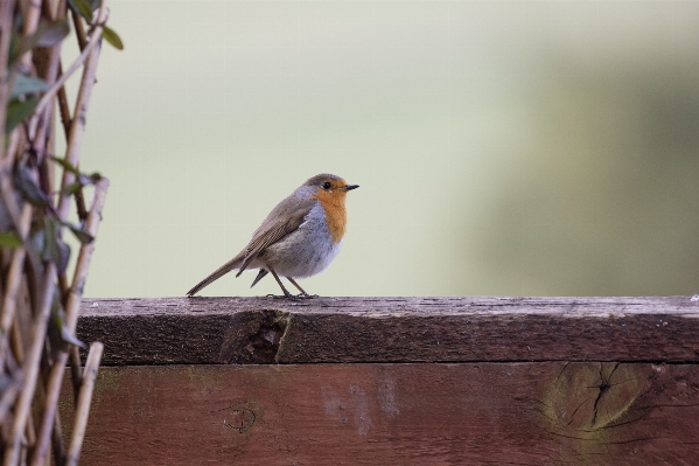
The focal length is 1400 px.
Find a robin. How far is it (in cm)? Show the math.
Position in the image: (294, 236)
Edges: (189, 296), (357, 185)
Size in the image = √((357 − 189)² + (296 − 185)²) = 201 px
True size ≈ 14.0 cm
Distance = focal length × true size / size in the image = 1400 × 14.0 / 201 = 97.5 cm
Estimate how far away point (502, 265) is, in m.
1.077
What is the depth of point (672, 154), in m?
1.072
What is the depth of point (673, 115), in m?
1.078
